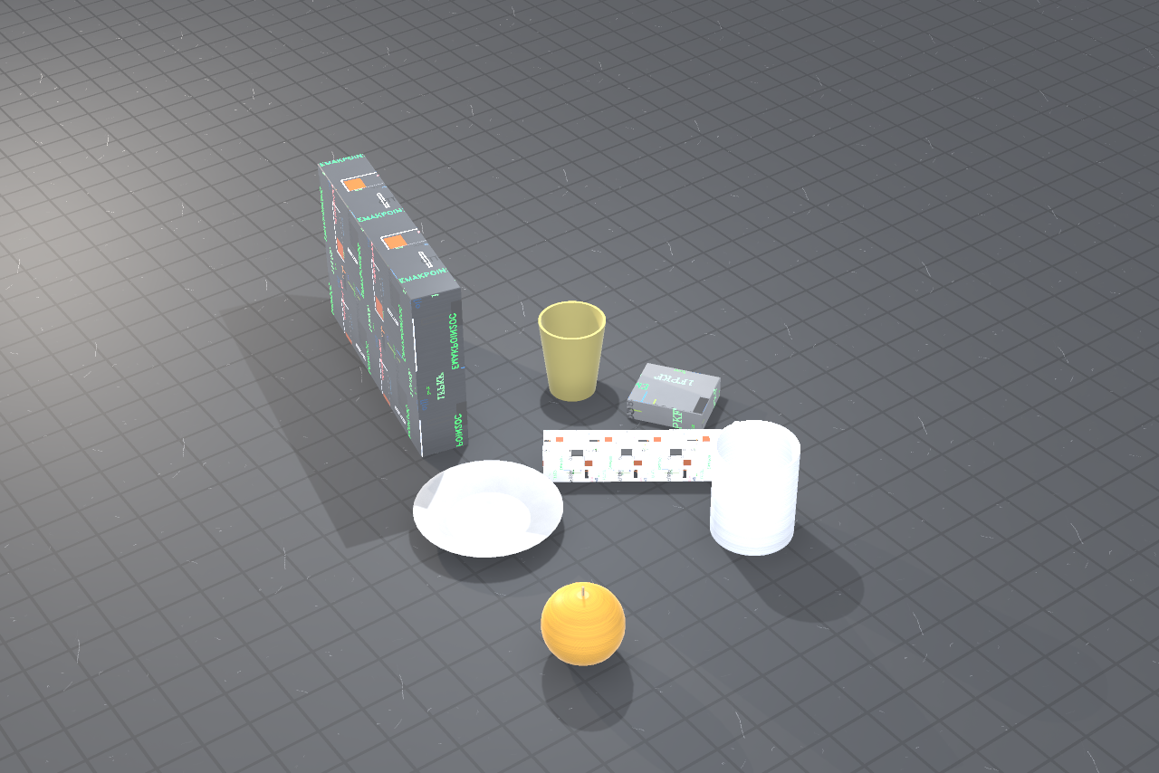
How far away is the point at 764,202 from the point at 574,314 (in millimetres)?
456

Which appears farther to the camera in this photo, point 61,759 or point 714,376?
point 714,376

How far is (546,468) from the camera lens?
81.29 inches

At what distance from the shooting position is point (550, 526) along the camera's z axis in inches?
78.37

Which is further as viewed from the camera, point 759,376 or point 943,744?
point 759,376

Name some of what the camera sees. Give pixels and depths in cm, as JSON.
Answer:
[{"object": "box", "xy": [395, 304], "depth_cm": 205.0}, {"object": "mug", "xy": [752, 497], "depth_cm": 193.4}]

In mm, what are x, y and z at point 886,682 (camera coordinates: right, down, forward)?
(292, 281, 1835)

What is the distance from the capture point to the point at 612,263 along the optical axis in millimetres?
2422

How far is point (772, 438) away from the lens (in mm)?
1990

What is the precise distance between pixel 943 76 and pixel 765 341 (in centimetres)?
73.7

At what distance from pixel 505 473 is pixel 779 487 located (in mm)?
309

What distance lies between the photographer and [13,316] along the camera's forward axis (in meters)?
2.334

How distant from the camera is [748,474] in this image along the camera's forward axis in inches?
75.51

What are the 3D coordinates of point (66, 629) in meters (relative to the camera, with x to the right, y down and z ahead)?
(-0.504, 0.239, 1.898)

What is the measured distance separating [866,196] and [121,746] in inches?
49.46

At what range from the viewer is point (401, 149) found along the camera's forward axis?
2.655 meters

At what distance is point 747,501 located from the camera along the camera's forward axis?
193.8cm
